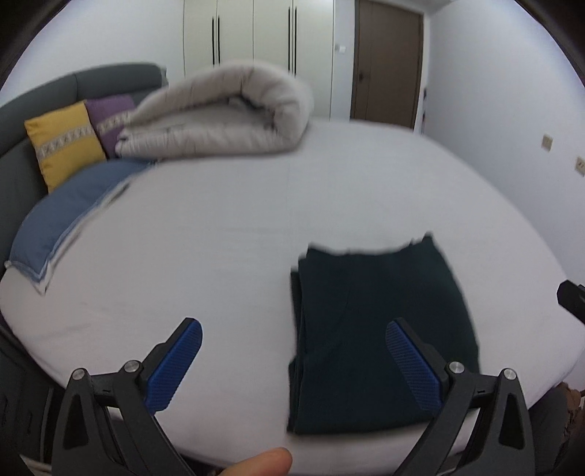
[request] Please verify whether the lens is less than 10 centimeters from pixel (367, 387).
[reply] nope
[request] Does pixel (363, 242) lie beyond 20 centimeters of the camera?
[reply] yep
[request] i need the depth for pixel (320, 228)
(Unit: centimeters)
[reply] 43.7 centimeters
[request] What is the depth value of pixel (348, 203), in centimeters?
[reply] 51.1 centimeters
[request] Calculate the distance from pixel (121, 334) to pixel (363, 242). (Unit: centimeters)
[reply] 44.7 centimeters
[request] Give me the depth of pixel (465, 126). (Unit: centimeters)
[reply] 137.8 centimeters
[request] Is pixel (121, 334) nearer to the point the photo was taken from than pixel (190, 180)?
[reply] yep
